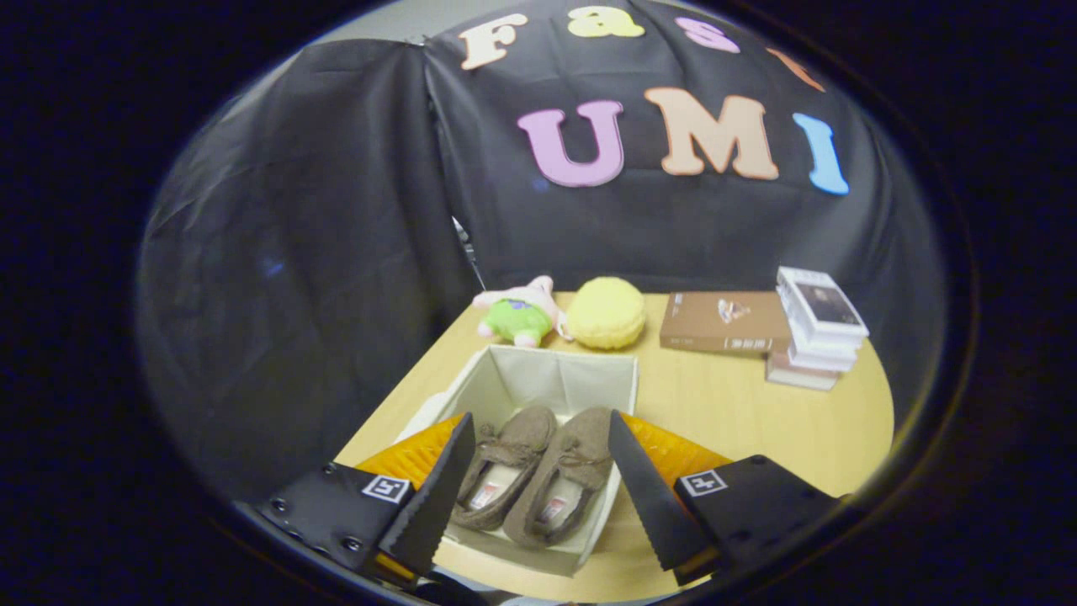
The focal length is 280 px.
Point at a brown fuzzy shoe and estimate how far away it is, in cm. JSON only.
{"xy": [548, 512], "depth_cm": 24.6}
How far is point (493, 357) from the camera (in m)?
0.361
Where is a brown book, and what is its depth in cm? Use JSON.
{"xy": [734, 321], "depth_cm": 44.2}
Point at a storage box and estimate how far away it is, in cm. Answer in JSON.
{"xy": [514, 377], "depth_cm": 37.2}
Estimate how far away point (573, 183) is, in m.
0.736
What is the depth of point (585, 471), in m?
0.250
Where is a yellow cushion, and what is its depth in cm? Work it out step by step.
Position in the image: (607, 316)
Opposite edges: (566, 313), (644, 313)
Apparent size = 644 - 566 = 78 px
Real size: about 14.8 cm
Distance from the camera = focal length * real size / apparent size = 280 * 14.8 / 78 = 53.1 cm
